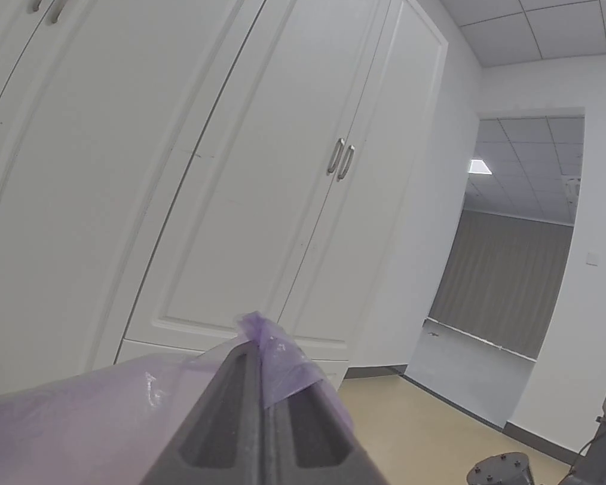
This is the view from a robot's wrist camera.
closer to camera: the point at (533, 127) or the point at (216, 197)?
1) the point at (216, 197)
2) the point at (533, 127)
1) the point at (216, 197)
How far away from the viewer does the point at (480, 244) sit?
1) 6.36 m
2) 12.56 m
1) 6.36 m
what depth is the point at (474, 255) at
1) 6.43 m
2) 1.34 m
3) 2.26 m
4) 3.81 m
1) 6.43 m
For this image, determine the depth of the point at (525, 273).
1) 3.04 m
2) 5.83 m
2) 5.83 m
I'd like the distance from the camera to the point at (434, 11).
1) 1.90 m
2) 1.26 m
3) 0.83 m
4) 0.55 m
1) 1.90 m
